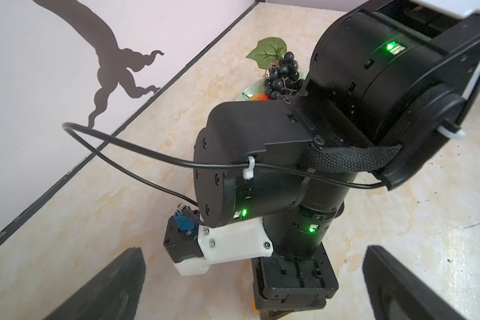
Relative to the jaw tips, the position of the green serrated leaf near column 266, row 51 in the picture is higher.
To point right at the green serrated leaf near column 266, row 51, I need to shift 3.4 cm right and 1.2 cm up.
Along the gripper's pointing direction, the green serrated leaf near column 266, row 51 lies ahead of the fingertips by 39.2 cm.
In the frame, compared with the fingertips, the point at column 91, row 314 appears lower.
